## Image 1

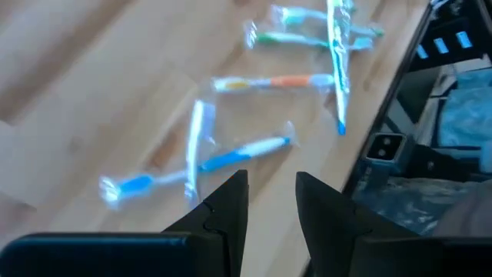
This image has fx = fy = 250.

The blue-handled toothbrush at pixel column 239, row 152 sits 14.3 cm from the gripper's fingertips.
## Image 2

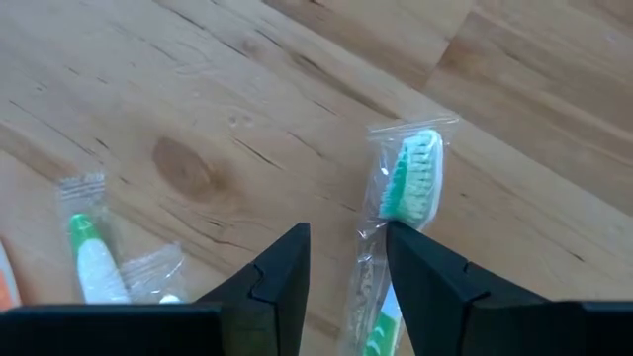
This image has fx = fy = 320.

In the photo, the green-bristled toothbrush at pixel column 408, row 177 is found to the right of the gripper.
